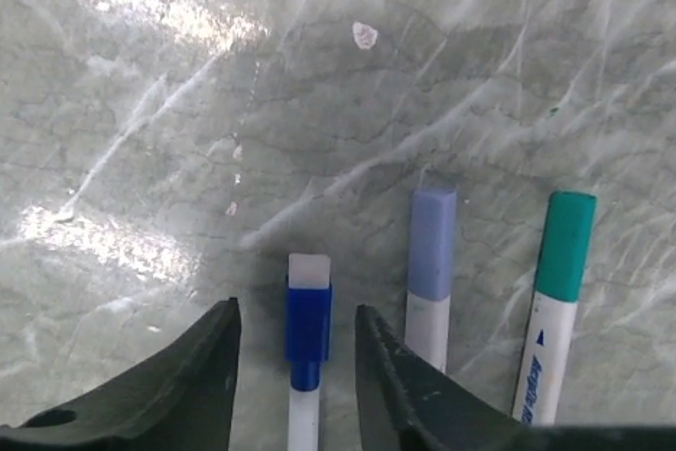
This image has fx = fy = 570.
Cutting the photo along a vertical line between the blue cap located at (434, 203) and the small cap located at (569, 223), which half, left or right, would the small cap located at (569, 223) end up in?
right
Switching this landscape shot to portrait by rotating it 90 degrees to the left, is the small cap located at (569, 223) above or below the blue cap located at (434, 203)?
above
